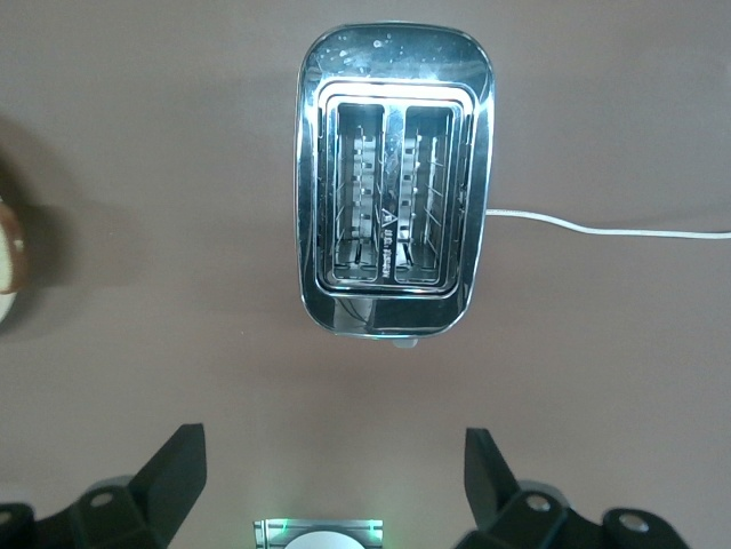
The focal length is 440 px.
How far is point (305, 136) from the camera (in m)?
0.34
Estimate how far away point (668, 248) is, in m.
0.55
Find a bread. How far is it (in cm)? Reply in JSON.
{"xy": [14, 262], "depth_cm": 50.7}
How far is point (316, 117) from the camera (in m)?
0.34
